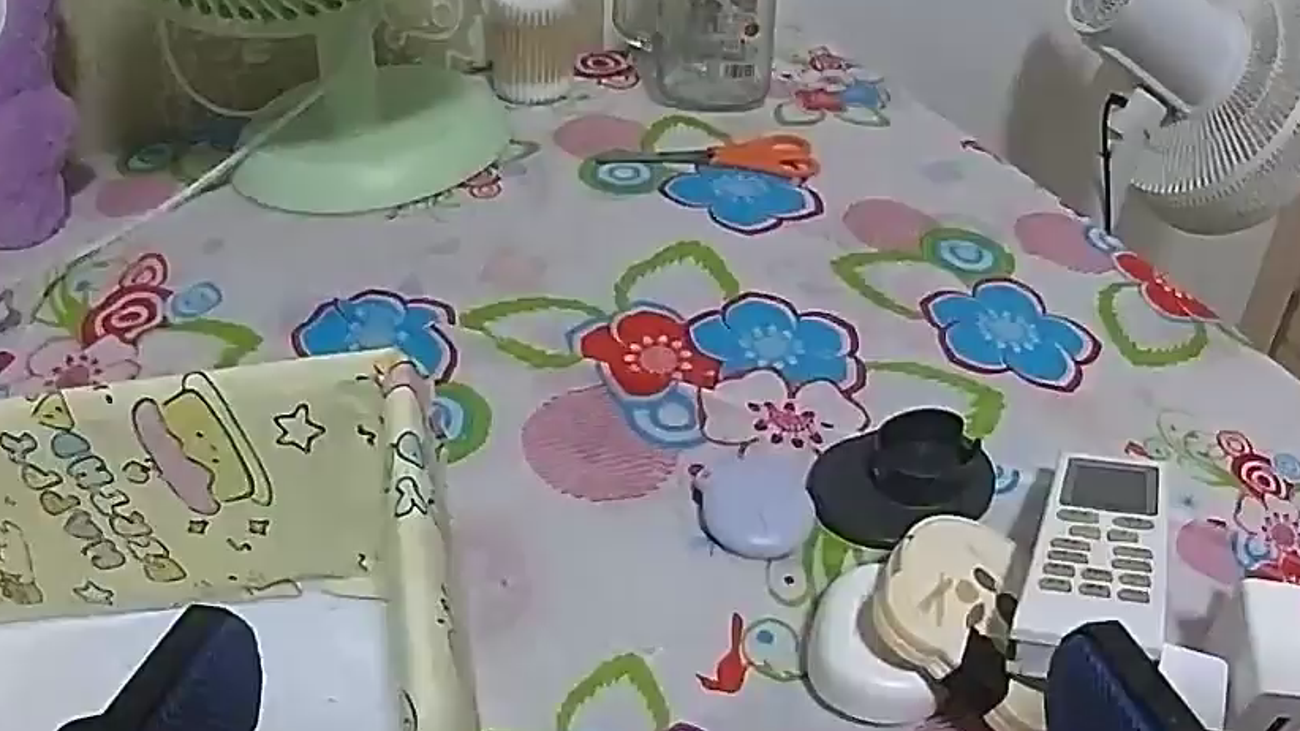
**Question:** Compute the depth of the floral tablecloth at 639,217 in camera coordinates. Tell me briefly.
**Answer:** From the lens, the floral tablecloth at 639,217 is about 50.2 cm away.

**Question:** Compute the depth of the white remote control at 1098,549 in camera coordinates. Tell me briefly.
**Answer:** From the lens, the white remote control at 1098,549 is about 27.2 cm away.

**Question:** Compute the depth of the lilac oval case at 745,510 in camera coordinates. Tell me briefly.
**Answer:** From the lens, the lilac oval case at 745,510 is about 32.9 cm away.

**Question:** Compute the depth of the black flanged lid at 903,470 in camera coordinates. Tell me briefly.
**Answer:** From the lens, the black flanged lid at 903,470 is about 33.2 cm away.

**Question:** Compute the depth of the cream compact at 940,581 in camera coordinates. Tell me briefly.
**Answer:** From the lens, the cream compact at 940,581 is about 27.4 cm away.

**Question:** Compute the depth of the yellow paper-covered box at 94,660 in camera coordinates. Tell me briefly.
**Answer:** From the lens, the yellow paper-covered box at 94,660 is about 26.5 cm away.

